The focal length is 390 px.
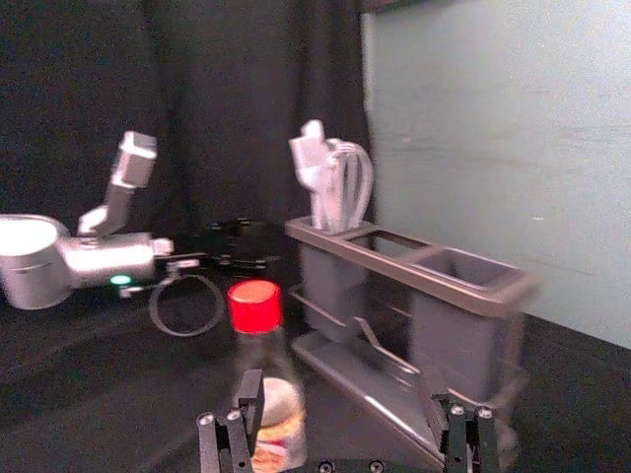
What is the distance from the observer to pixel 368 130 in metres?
0.995

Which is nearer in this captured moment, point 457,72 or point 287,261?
point 287,261

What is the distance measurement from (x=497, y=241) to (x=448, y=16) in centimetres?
48.1

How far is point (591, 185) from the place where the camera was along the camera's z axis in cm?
67.7

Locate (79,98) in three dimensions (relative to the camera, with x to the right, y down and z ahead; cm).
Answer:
(-44.2, -26.2, 72.2)

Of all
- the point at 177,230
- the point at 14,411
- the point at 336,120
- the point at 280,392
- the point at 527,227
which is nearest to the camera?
the point at 280,392

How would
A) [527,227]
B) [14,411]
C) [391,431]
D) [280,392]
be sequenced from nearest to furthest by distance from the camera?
[280,392] < [391,431] < [14,411] < [527,227]

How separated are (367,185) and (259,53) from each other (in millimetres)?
644

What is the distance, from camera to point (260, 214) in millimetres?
1008

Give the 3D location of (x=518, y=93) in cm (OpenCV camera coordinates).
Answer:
(38.3, -27.2, 72.6)

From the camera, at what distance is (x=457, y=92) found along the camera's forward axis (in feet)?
2.676

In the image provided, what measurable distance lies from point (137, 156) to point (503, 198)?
27.90 inches

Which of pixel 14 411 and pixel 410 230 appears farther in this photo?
pixel 410 230

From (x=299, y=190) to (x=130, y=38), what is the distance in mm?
497

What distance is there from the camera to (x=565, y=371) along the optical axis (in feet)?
1.333

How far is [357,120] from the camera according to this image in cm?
98.3

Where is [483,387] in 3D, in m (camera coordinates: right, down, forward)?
(0.120, 0.107, 0.274)

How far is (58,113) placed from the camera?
71.3cm

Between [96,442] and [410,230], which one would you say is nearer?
[96,442]

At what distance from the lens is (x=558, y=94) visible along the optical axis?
677 mm

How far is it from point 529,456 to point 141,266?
41.6 centimetres

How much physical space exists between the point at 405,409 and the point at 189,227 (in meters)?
0.711

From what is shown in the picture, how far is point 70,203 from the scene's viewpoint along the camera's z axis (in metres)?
0.771
